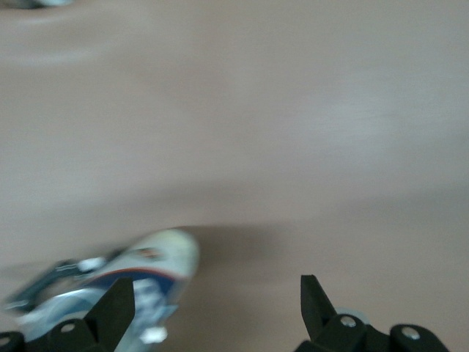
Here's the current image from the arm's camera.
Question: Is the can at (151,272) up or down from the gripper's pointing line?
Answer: Down.

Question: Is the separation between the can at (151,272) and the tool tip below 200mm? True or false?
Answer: True.

